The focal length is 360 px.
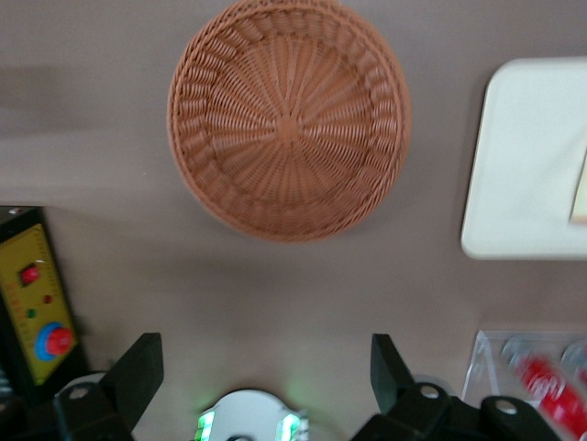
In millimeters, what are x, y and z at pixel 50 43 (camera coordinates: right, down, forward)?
(-312, -231, 452)

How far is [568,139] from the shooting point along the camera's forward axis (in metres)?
0.47

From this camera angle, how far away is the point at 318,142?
1.552 ft

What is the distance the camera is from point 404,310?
0.59m

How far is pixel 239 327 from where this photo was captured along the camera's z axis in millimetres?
616

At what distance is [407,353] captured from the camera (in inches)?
24.49

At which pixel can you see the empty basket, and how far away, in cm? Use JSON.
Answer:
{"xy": [288, 120], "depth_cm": 46.4}

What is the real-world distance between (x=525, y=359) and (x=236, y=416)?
486 millimetres

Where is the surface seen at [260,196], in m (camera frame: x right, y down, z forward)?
(-0.051, -0.041, 0.506)

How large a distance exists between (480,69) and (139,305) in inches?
24.42

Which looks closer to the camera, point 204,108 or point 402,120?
point 402,120

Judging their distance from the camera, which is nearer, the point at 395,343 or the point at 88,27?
the point at 88,27

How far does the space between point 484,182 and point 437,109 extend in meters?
0.13

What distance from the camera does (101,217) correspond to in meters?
0.55

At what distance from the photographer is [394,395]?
0.11 m

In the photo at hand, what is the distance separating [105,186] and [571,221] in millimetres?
684

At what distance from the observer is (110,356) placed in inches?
25.78

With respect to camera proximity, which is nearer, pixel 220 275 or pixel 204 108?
pixel 204 108
